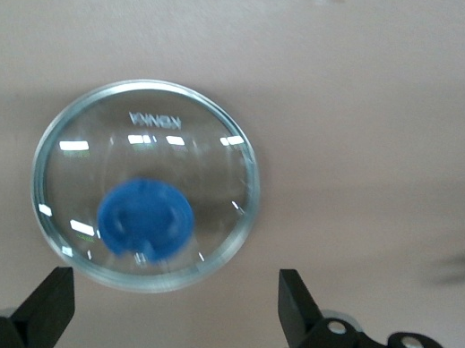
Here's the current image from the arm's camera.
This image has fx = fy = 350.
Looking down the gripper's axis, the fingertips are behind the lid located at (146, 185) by 5.5 centimetres.
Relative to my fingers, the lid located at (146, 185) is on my left.
